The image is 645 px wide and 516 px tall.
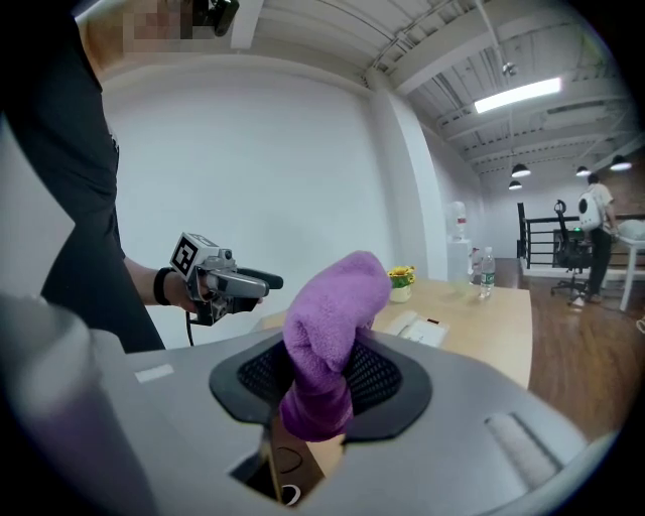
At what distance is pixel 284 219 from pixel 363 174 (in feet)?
2.546

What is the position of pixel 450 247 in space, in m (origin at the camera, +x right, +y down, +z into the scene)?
(1.508, -0.088, 1.496)

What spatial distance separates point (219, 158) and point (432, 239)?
1751 millimetres

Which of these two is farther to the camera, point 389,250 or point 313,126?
point 389,250

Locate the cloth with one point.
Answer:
(335, 303)

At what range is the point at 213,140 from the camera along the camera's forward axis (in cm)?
64.4

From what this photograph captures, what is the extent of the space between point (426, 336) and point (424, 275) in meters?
1.064

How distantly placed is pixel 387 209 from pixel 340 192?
1.706ft

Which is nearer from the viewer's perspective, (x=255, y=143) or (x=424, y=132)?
(x=255, y=143)

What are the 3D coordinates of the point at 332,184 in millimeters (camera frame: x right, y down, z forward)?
(60, -499, 1029)

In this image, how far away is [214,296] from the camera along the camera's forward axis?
0.214 meters

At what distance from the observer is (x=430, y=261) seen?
1.221 metres

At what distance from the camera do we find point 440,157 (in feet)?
7.350

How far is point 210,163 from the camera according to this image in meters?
0.657

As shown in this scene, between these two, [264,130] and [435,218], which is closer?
[264,130]

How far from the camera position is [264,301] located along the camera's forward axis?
83.2 centimetres

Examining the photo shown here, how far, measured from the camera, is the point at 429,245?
120.7 centimetres

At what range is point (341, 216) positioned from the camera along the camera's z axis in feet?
3.507
